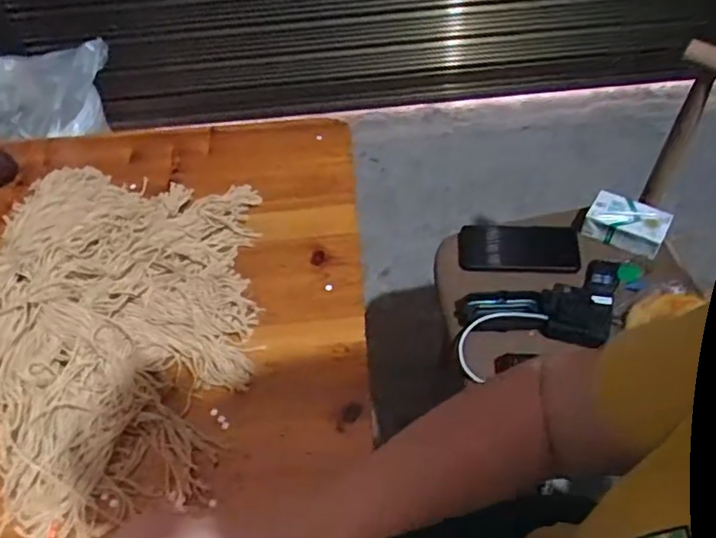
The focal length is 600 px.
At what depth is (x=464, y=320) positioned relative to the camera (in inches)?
32.09

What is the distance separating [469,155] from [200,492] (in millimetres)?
1379

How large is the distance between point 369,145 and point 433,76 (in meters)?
0.286

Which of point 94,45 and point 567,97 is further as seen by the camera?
point 567,97

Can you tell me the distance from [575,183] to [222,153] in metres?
1.289

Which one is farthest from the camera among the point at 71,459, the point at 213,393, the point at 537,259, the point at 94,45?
the point at 94,45

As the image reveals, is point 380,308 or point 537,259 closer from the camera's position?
point 537,259

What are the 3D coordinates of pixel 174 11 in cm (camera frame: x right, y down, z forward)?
(-47.1, -65.9, 152.5)

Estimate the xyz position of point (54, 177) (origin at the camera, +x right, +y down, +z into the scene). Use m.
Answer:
(-0.283, -0.085, 0.554)

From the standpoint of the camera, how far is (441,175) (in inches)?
63.73

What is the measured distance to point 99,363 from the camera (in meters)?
0.441

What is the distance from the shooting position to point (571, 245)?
0.874 meters

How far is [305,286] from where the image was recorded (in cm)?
51.1

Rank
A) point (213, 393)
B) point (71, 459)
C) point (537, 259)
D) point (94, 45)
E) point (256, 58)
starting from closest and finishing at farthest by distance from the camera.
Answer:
1. point (71, 459)
2. point (213, 393)
3. point (537, 259)
4. point (94, 45)
5. point (256, 58)

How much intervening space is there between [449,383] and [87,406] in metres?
0.794

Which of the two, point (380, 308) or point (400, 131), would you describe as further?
point (400, 131)

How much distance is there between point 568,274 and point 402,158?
32.58 inches

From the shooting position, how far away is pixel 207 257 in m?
0.524

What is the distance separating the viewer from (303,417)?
43.9 centimetres

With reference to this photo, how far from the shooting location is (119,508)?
1.337ft

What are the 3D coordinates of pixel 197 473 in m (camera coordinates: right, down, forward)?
(-0.112, 0.143, 0.416)

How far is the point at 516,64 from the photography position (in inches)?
62.33

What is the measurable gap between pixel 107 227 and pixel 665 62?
1657 mm
